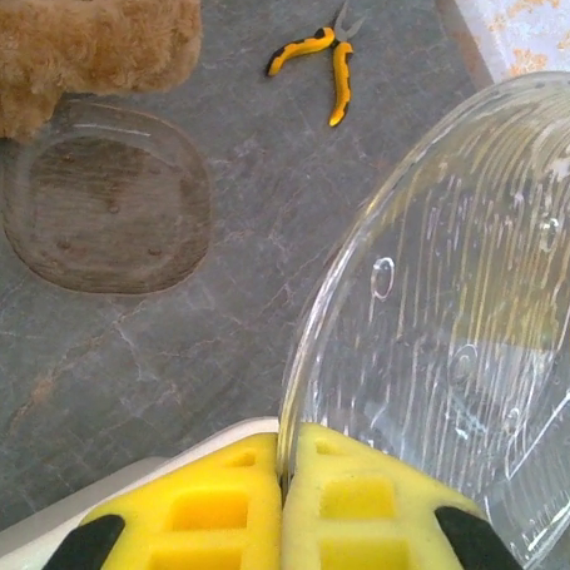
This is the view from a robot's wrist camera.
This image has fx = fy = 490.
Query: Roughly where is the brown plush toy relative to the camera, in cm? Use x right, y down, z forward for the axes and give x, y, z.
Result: (-12.8, -13.2, 27.1)
